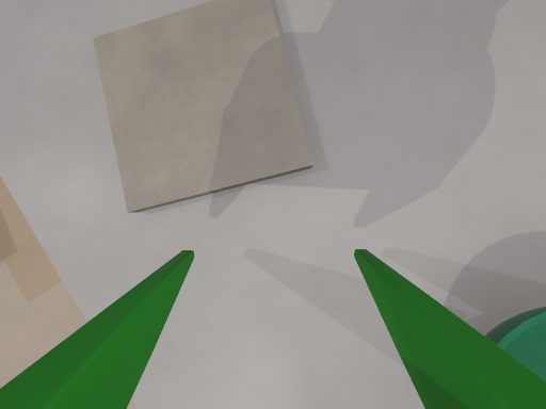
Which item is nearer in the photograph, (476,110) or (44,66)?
(476,110)

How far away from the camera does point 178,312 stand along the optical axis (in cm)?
13.5

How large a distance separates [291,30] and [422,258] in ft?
0.496

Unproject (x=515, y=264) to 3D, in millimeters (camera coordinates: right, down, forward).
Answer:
(128, 32, 121)

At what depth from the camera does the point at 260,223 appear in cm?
13.3

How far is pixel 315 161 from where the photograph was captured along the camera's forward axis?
0.434ft

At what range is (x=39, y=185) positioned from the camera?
0.146m

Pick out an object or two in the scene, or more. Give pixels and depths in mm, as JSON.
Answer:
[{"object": "tile", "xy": [201, 102], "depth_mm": 131}]

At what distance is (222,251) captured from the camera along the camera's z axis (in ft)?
0.441

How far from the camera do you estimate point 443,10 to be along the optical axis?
0.130 m

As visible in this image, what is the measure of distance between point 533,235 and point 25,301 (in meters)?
0.296

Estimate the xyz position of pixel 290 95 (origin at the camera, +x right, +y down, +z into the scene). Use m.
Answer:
(0.010, -0.060, 0.127)

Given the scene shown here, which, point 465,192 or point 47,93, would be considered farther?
point 47,93

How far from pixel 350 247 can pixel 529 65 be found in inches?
5.47

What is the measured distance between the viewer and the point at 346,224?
12.9 centimetres

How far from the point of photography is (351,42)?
13.4 cm

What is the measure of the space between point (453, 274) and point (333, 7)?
0.166 meters
